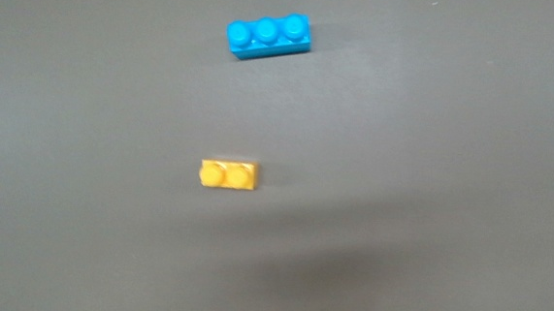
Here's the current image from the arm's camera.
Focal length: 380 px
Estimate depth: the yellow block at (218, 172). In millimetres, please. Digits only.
448

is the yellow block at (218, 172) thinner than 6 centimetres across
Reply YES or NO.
YES

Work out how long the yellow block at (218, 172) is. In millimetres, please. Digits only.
68

